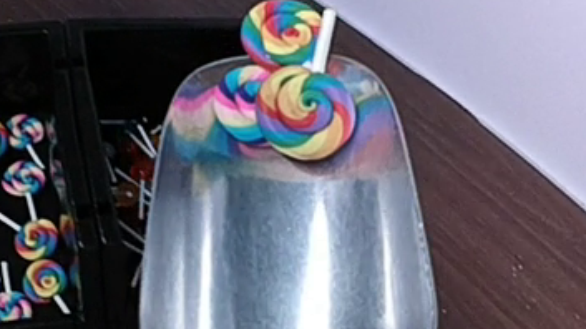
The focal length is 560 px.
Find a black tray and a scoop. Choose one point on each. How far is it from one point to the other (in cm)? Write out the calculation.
Black tray: at (20, 60), depth ≈ 29.7 cm
Scoop: at (291, 296), depth ≈ 11.7 cm
Difference across the image ≈ 17.9 cm
Depth difference = 29.7 − 11.7 = 18.0 cm
Straight-line distance = √(difference across the image² + depth difference²) = √(17.9² + 18.0²) = 25.4 cm
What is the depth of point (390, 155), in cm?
13.1
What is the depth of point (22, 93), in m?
0.316
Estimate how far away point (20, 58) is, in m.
0.296
